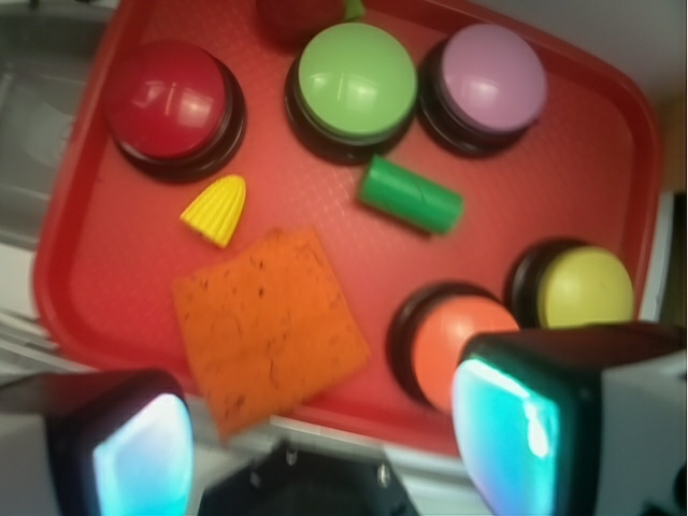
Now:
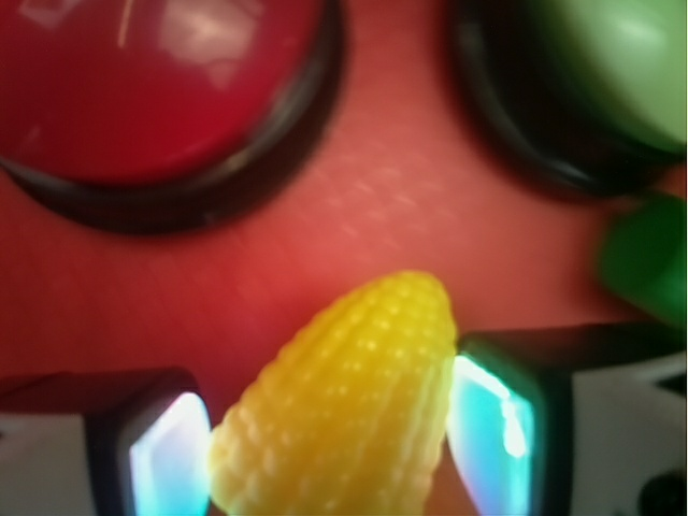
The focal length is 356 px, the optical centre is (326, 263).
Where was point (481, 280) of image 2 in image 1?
[305, 200]
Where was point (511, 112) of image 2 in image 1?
[305, 132]
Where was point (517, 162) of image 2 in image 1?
[319, 152]
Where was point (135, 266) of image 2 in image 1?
[168, 195]
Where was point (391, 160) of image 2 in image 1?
[266, 153]
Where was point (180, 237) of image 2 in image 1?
[185, 184]
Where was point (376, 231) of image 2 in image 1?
[261, 180]
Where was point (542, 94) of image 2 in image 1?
[310, 125]
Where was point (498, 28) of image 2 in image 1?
[294, 102]
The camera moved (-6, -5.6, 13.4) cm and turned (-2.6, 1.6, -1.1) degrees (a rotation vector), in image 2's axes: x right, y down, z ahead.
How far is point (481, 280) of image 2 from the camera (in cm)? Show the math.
Same point in image 1: (305, 200)
Lens distortion: small
Corrected for the turn = (305, 200) rotated by (2.6, -1.6, 1.1) degrees = (296, 183)
Shift in x = 296 − 481 = -185 px
Pixels from centre = 296 − 326 = -30 px
Depth = (focal length × move right − pixels from centre × move ahead) / shift = (356 × (-6) − (-30) × 13.4) / (-185) = (-2136 − (-402)) / (-185) = -1734 / (-185) = 9.4 cm
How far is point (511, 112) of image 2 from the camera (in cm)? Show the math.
Same point in image 1: (305, 132)
Lens distortion: small
Corrected for the turn = (305, 132) rotated by (2.6, -1.6, 1.1) degrees = (297, 113)
Shift in x = 297 − 511 = -214 px
Pixels from centre = 297 − 326 = -29 px
Depth = (focal length × move right − pixels from centre × move ahead) / shift = (356 × (-6) − (-29) × 13.4) / (-214) = (-2136 − (-388.6)) / (-214) = -1747.4 / (-214) = 8.2 cm
